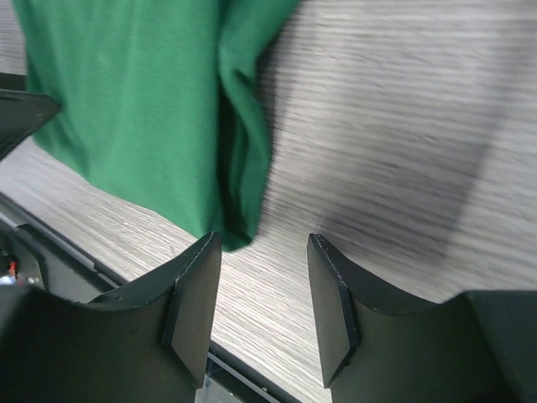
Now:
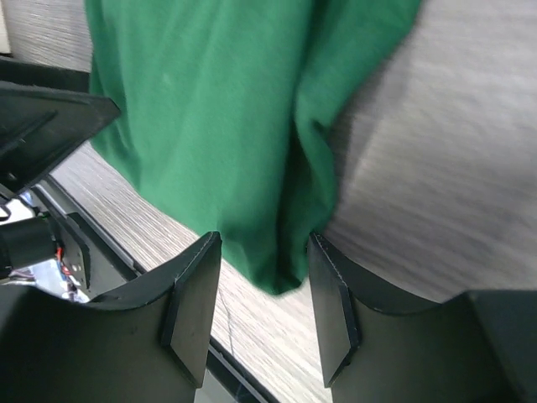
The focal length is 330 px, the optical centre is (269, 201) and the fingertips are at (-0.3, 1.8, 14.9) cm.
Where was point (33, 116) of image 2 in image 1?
out of view
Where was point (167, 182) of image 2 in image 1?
[115, 161]
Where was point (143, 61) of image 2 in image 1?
[78, 45]
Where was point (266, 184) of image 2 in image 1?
[203, 139]
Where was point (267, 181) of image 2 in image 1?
[203, 137]
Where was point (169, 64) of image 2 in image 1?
[102, 41]
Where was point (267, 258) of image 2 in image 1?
[215, 216]
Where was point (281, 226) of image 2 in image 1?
[225, 184]
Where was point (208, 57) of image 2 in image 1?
[136, 24]
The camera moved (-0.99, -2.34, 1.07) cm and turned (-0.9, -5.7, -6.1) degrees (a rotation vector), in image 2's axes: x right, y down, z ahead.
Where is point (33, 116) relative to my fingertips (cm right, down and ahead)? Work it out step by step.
In image 1: out of view, so can't triangulate
Estimated depth ≈ 18.2 cm
Right of the camera ≈ -13.3 cm
Down from the camera ≈ -4.7 cm
From the fingertips = (right, down, depth) − fingertips = (-13.3, -4.7, 18.2) − (-0.3, 1.8, 14.9) = (-13.0, -6.5, 3.3) cm
Between the fingers? no
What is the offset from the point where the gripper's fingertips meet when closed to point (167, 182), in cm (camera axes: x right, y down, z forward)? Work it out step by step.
In image 1: (115, 161)
Lens distortion: small
Corrected for the turn = (115, 161) rotated by (0.9, 5.7, 6.1) degrees = (158, 144)
Shift in y = 144 − 182 = -38 px
Pixels from centre = 144 − 201 = -57 px
Depth = (focal length × move down − pixels from centre × move ahead) / shift = (330 × (-2.34) − (-57) × 1.07) / (-38) = (-772.2 − (-60.99)) / (-38) = -711.21 / (-38) = 18.7 cm
Right of the camera = (x − centre x) × depth / focal length = (167 − 269) × 18.7 / 330 = -5.8 cm
Down from the camera = (y − centre y) × depth / focal length = (182 − 201) × 18.7 / 330 = -1.1 cm
From the fingertips = (right, down, depth) − fingertips = (-5.8, -1.1, 18.7) − (-0.3, 1.8, 14.9) = (-5.5, -2.9, 3.8) cm
Between the fingers? no
